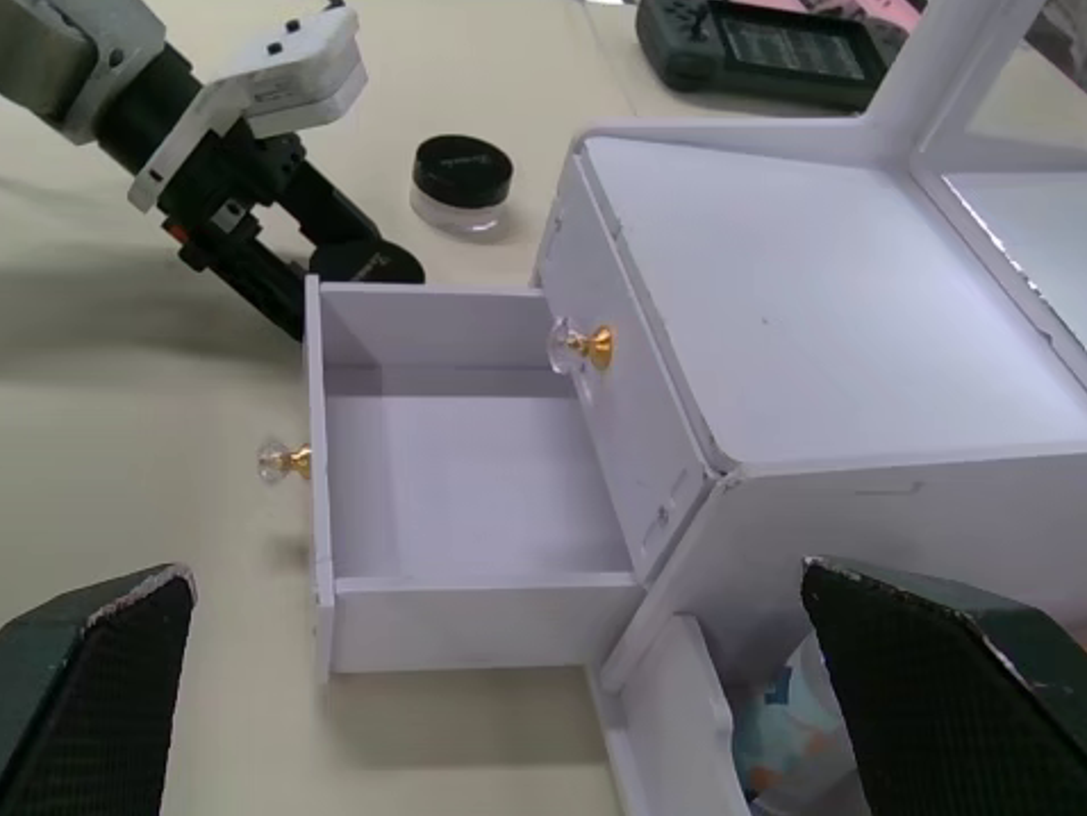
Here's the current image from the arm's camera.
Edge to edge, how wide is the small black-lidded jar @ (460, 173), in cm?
4.9
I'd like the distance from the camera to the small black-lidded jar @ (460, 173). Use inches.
17.9
